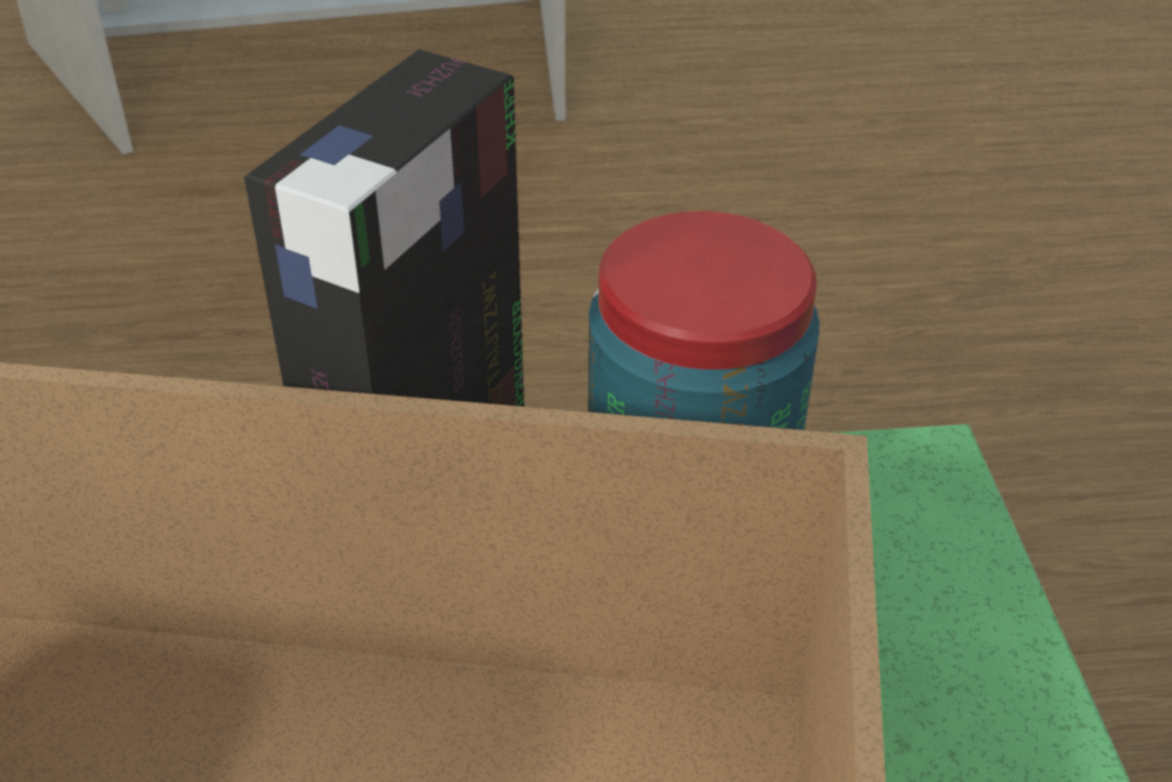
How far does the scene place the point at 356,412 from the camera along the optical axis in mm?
398

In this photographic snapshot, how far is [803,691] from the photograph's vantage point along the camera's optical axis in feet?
1.468

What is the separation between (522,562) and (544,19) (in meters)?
1.828

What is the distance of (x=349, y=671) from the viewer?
46.9 centimetres

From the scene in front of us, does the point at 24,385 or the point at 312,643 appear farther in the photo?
the point at 312,643

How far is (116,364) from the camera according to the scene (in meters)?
1.547

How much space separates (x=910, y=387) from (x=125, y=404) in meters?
1.227

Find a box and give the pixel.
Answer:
(399, 240)

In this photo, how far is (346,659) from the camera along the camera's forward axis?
47.3 cm

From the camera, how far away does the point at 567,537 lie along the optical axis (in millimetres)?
423

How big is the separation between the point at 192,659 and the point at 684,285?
0.705 ft

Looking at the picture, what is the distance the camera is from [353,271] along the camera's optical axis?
379 mm

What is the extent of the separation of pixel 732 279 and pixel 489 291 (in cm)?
8.2

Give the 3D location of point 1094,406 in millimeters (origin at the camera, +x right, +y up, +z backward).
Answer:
(565, -17, -1504)

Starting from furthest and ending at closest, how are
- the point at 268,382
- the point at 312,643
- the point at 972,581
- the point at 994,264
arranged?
the point at 994,264, the point at 268,382, the point at 972,581, the point at 312,643

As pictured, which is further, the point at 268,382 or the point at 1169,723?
the point at 268,382

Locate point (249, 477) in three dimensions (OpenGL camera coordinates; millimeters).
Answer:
(-105, -27, -422)

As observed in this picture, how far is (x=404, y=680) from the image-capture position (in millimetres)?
466
